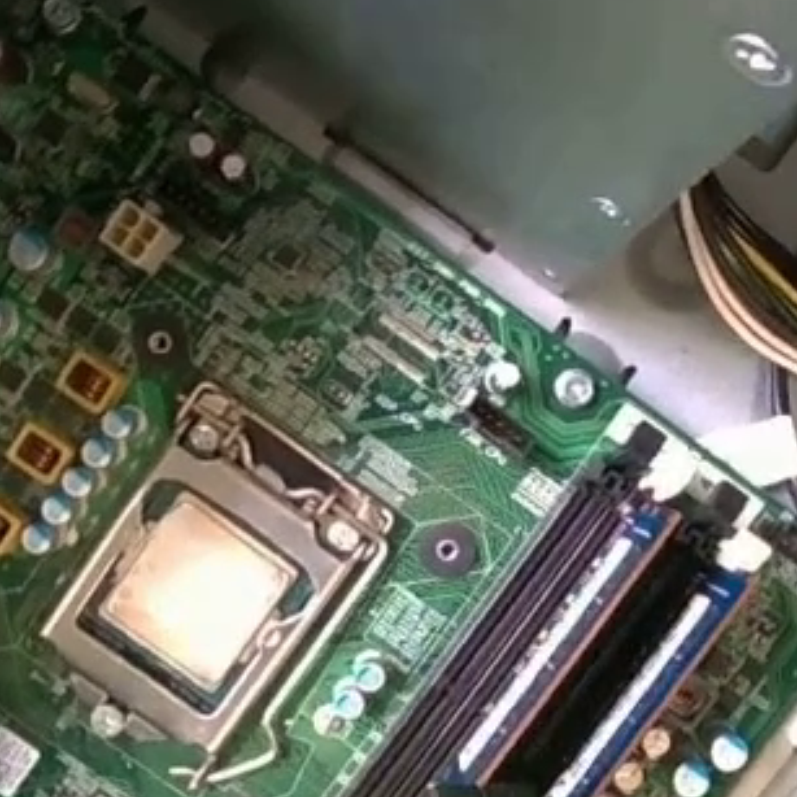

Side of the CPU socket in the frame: left.
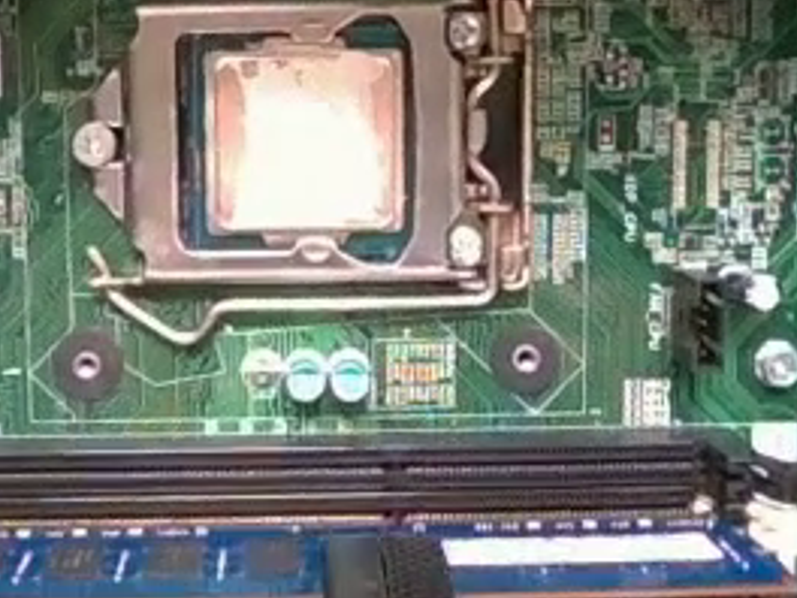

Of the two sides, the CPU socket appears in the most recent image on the left.
